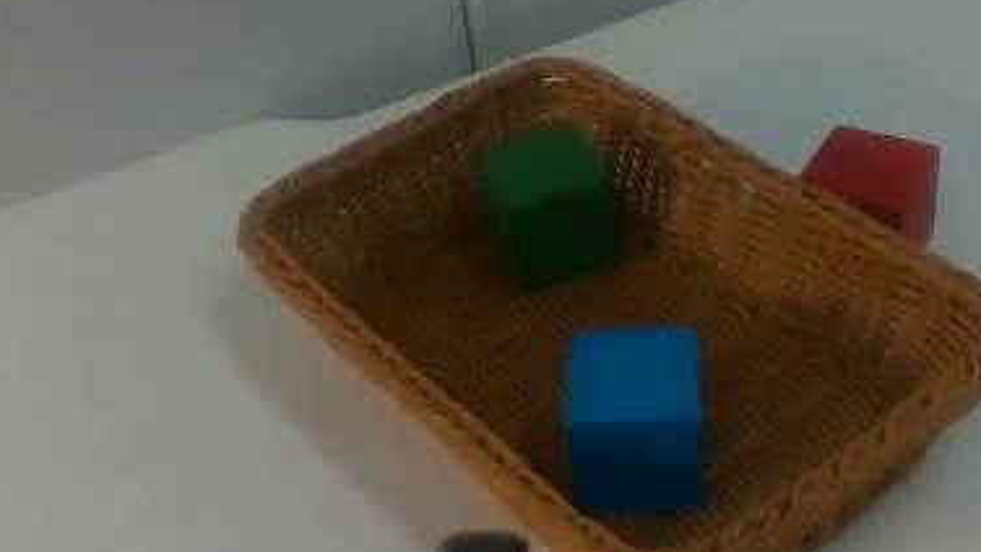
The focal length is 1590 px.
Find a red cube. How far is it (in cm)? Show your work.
Location: (886, 173)
Edges: (826, 139), (936, 200)
Size in pixels = √((936 - 826)² + (200 - 139)²) = 126 px
Physical size ≈ 5.3 cm
Distance = focal length × physical size / size in pixels = 1590 × 5.3 / 126 = 66.9 cm
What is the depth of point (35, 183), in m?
0.826
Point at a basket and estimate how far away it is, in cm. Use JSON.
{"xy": [849, 342], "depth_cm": 64.6}
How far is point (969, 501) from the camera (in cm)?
60.3
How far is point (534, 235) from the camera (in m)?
0.690
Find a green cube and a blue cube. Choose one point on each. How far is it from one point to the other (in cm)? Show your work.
Green cube: at (550, 191), depth ≈ 68.3 cm
Blue cube: at (636, 378), depth ≈ 58.5 cm
Offset across the image ≈ 7.5 cm
Depth offset = 68.3 - 58.5 = 9.8 cm
Total distance = √(offset across the image² + depth offset²) = √(7.5² + 9.8²) = 12.3 cm
